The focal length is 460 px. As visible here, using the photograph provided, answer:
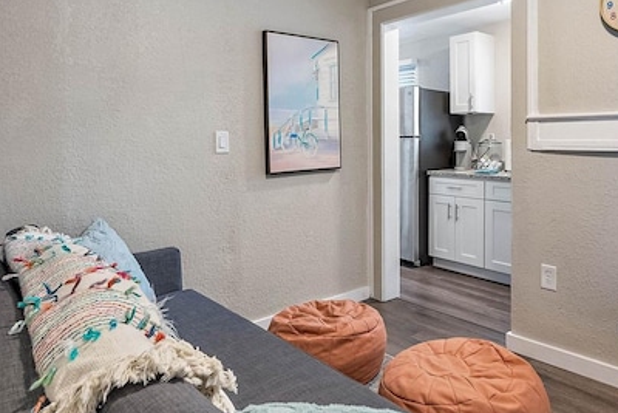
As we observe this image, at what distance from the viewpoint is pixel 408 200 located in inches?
173

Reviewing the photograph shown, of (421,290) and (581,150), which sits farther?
(421,290)

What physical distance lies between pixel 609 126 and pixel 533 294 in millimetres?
985

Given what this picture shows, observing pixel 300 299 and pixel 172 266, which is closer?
pixel 172 266

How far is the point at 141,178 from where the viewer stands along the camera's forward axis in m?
2.49

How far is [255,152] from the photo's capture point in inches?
112

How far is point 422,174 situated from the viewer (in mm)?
4390

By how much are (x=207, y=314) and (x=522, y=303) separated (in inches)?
65.9

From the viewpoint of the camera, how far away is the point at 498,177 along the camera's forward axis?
3.67m

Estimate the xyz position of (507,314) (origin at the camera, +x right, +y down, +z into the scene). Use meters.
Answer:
(1.37, 0.74, 3.11)

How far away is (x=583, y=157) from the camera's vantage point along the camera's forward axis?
7.07 feet

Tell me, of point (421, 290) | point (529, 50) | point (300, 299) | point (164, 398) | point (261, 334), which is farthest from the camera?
point (421, 290)

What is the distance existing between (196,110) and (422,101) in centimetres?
248

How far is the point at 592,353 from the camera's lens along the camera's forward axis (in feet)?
7.34

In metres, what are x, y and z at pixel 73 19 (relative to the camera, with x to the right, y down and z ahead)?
(-1.08, -0.87, 2.23)

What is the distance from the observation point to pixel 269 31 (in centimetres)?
280

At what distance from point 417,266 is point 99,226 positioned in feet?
9.95

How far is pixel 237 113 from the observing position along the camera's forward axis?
2750 mm

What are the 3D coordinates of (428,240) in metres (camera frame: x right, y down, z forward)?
(1.18, 0.32, 4.44)

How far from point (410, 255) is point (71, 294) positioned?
3.68 metres

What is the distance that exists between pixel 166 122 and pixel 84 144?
395 mm

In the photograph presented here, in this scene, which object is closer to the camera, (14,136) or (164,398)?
(164,398)

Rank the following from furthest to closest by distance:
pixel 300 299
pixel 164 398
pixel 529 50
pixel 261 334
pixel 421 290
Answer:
pixel 421 290
pixel 300 299
pixel 529 50
pixel 261 334
pixel 164 398
